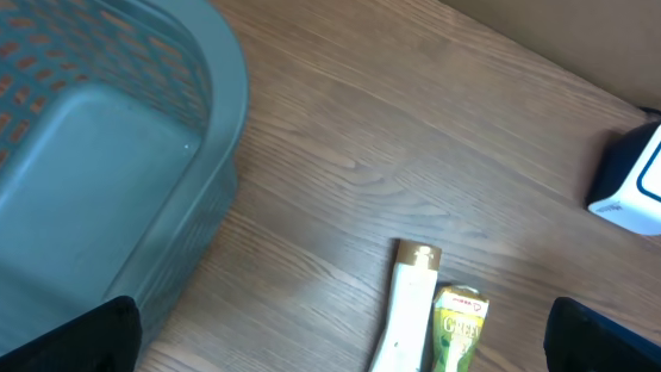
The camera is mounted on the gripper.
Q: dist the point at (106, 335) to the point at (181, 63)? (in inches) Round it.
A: About 9 in apart.
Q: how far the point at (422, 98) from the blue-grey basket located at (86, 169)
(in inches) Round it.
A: Approximately 16 in.
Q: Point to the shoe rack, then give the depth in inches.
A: The camera can't see the shoe rack from here.
